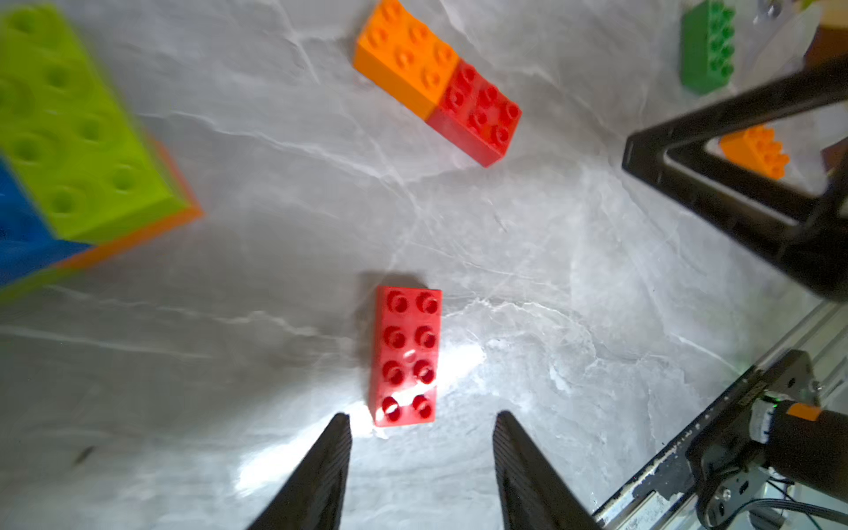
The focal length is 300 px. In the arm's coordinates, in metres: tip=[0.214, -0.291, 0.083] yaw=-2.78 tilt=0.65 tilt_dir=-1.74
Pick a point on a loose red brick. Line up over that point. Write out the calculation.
Loose red brick: pixel (405, 355)
Spot straight below the gripper: (383, 381)
Error right in the picture ≈ 0.012 m
Error up in the picture ≈ 0.011 m
Picture right, in the arm's axes = (cos(yaw), sin(yaw)) = (cos(-2.78), sin(-2.78)) = (-0.935, -0.354)
Picture up, in the arm's axes = (-sin(yaw), cos(yaw)) = (0.354, -0.935)
Move = error right · picture right + error up · picture up = 0.012 · (-0.935, -0.354) + 0.011 · (0.354, -0.935) = (-0.007, -0.015) m
Goal = tip + move = (0.214, -0.291) + (-0.007, -0.015) = (0.207, -0.306) m
Length of the move = √((-0.007)² + (-0.015)²) = 0.017 m
Lined up to begin with (within 0.02 m)? 0.017 < 0.02, so yes
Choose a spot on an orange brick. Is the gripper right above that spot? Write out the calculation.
Orange brick: pixel (755, 151)
Spot straight below the gripper: (383, 381)
Error right in the picture ≈ 0.346 m
Error up in the picture ≈ 0.157 m
Picture right, in the arm's axes = (cos(yaw), sin(yaw)) = (cos(-2.78), sin(-2.78)) = (-0.935, -0.354)
Picture up, in the arm's axes = (-sin(yaw), cos(yaw)) = (0.354, -0.935)
Move = error right · picture right + error up · picture up = 0.346 · (-0.935, -0.354) + 0.157 · (0.354, -0.935) = (-0.268, -0.269) m
Goal = tip + move = (0.214, -0.291) + (-0.268, -0.269) = (-0.054, -0.560) m
Length of the move = √((-0.268)² + (-0.269)²) = 0.380 m
Lined up (within 0.02 m)? 0.380 ≥ 0.02, so no
